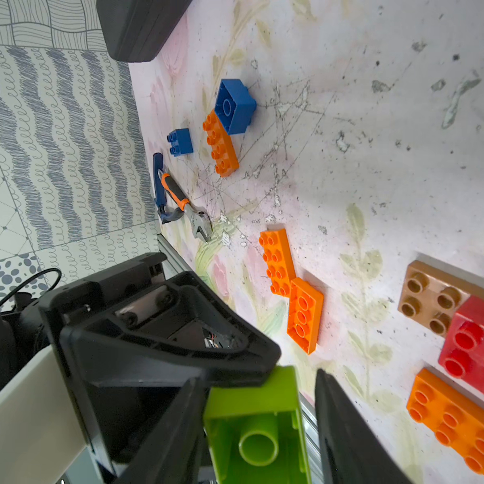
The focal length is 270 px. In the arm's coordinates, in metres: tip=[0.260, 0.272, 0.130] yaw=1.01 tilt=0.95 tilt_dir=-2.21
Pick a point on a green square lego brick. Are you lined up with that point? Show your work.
Green square lego brick: at (251, 417)
Going straight down, the gripper lands at: (262, 389)
Gap right in the picture ~ 0.004 m
Gap up in the picture ~ -0.002 m
Picture right, in the arm's axes = (cos(yaw), sin(yaw)) = (cos(1.01), sin(1.01)) = (0.532, 0.847)
Picture up, in the arm's axes = (-sin(yaw), cos(yaw)) = (-0.847, 0.532)
Move = gap right * picture right + gap up * picture up = 0.004 * (0.532, 0.847) + (-0.002) * (-0.847, 0.532) = (0.004, 0.002) m
Target = tip + move = (0.260, 0.272) + (0.004, 0.002) = (0.264, 0.274) m
Length of the move = sqrt(0.004**2 + 0.002**2) = 0.004 m
Lined up (within 0.02 m)? 0.004 < 0.02, so yes
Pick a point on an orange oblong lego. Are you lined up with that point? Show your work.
Orange oblong lego: at (218, 140)
Going straight down, the gripper lands at: (262, 389)
Gap right in the picture ~ -0.224 m
Gap up in the picture ~ 0.059 m
Picture right, in the arm's axes = (cos(yaw), sin(yaw)) = (cos(1.01), sin(1.01)) = (0.532, 0.847)
Picture up, in the arm's axes = (-sin(yaw), cos(yaw)) = (-0.847, 0.532)
Move = gap right * picture right + gap up * picture up = -0.224 * (0.532, 0.847) + 0.059 * (-0.847, 0.532) = (-0.169, -0.158) m
Target = tip + move = (0.260, 0.272) + (-0.169, -0.158) = (0.091, 0.114) m
Length of the move = sqrt((-0.169)**2 + (-0.158)**2) = 0.231 m
Lined up (within 0.02 m)? 0.231 >= 0.02, so no
